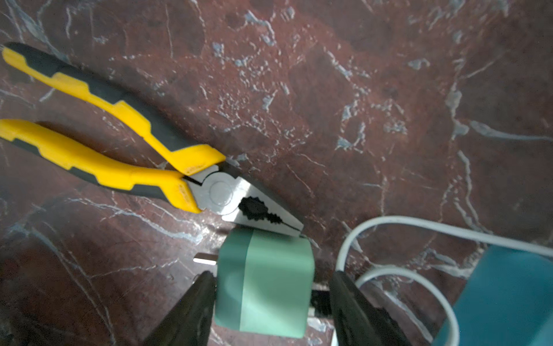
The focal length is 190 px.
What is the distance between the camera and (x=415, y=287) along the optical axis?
0.110 metres

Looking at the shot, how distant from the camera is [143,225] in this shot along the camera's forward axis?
0.122 metres

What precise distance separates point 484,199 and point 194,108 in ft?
0.526

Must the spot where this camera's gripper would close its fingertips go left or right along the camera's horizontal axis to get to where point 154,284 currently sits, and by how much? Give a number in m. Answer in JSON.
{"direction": "left", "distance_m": 0.077}

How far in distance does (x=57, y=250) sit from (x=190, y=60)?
0.149 meters

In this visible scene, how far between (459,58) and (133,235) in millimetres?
202

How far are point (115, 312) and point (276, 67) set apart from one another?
18.2 centimetres

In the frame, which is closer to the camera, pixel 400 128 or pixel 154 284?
pixel 400 128

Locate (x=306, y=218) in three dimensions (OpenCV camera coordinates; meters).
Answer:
(0.020, 0.026, 0.111)

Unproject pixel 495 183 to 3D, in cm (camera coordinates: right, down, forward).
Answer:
(11.4, 0.6, 9.9)

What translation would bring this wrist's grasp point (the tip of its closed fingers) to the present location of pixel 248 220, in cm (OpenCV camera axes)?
(-1.2, -2.7, 0.3)

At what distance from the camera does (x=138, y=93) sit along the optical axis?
0.111 m

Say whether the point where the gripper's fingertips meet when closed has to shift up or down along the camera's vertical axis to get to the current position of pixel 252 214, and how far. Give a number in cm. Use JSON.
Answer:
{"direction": "up", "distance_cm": 3.0}

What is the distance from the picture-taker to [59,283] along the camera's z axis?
0.135m

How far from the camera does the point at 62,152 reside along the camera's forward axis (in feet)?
0.340

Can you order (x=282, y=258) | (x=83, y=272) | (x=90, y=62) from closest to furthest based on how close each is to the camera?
1. (x=282, y=258)
2. (x=90, y=62)
3. (x=83, y=272)

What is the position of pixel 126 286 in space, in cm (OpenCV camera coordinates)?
(-9.7, 7.3, 13.0)

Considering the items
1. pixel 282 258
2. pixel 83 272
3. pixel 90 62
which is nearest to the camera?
pixel 282 258

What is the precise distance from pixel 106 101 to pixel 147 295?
0.374ft

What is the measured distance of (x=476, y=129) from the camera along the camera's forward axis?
0.096m

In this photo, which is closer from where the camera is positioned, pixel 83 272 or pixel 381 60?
pixel 381 60

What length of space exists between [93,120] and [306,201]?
134 millimetres

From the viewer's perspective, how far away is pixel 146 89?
0.110m

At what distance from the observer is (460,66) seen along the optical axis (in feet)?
0.307

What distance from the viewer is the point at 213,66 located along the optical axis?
0.344ft

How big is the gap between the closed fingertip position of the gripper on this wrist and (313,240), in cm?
3.2

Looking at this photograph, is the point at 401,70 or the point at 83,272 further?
the point at 83,272
